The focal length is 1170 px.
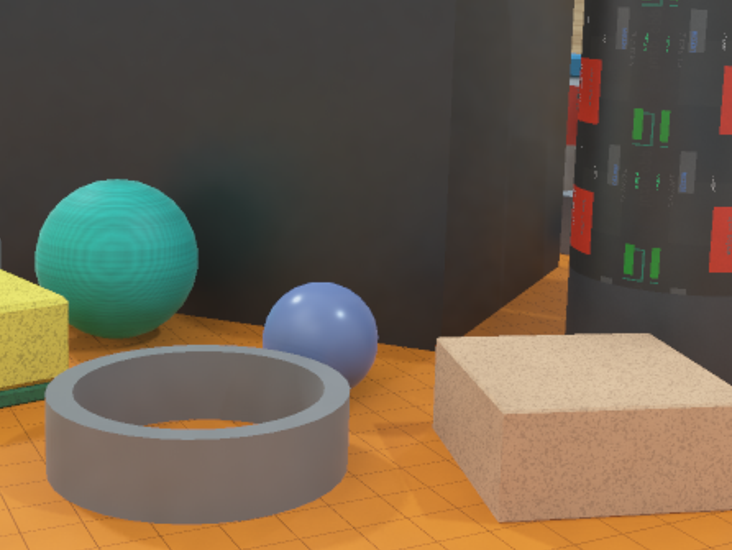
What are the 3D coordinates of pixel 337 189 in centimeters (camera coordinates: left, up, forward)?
(1.2, 3.6, 49.7)

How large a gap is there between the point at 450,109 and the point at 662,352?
0.463 feet

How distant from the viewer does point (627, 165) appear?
0.433m

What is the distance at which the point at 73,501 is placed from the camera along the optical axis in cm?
33.3

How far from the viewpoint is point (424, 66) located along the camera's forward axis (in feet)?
1.545

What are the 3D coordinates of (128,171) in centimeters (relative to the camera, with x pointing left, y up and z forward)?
(10.9, 4.8, 53.7)

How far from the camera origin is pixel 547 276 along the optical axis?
64.4cm

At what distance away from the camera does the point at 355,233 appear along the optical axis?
0.497m

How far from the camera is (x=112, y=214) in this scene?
1.528 feet

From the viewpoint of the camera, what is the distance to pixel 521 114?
1.853 ft

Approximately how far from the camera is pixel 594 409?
0.326m

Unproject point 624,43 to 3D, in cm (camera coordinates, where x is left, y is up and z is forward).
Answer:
(-9.5, 8.5, 42.7)

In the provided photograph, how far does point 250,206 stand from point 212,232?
0.023 m

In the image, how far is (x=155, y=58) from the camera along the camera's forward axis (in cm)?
52.1
